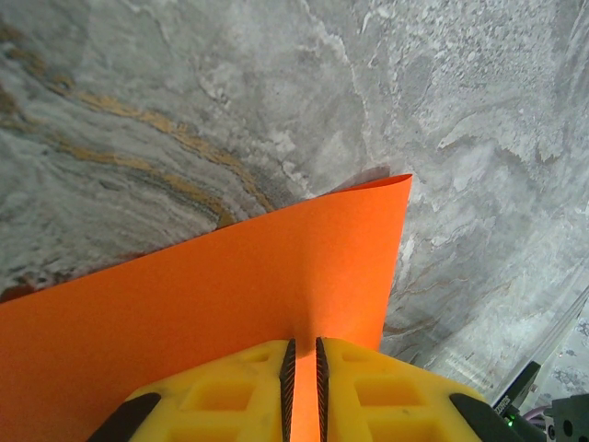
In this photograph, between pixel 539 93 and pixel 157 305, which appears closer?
pixel 157 305

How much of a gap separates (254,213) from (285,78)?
25 millimetres

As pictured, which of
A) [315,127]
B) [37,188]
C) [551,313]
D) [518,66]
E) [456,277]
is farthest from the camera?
[551,313]

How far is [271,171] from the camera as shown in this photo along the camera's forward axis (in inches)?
2.66

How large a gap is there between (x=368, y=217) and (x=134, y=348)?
0.059 meters

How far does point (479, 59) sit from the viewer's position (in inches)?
3.86

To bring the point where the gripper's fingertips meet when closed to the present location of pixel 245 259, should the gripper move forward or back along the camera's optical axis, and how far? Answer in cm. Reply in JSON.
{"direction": "back", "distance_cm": 2.3}

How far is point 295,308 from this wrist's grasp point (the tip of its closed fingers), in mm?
16

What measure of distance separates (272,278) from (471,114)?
78 mm

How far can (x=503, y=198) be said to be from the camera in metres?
0.152

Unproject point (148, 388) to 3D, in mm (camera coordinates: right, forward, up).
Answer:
(-28, 66, -31)

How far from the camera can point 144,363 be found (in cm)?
6.5

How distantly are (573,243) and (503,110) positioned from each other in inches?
9.89

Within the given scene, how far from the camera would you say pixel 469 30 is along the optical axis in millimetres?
90

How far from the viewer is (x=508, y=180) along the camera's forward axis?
0.483 ft

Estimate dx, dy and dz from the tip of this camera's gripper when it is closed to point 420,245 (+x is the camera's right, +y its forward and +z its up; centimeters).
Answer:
(3.9, 2.6, 2.7)

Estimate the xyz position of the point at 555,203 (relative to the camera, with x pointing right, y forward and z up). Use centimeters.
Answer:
(15.2, 21.2, 1.0)

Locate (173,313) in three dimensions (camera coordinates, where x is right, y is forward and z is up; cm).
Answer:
(-2.2, 6.4, -1.6)

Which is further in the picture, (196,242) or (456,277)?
(456,277)

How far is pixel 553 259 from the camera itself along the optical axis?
0.273 m

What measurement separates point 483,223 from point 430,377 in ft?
0.327

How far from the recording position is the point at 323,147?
2.90 inches

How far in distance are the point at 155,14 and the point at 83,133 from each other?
18mm

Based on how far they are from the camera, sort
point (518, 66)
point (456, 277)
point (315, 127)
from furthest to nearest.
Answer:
1. point (456, 277)
2. point (518, 66)
3. point (315, 127)

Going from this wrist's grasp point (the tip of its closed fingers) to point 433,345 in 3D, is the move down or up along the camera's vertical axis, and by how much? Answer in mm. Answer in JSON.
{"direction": "down", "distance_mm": 23}

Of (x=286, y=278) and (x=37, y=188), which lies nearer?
(x=37, y=188)

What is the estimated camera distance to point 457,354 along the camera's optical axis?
0.667ft
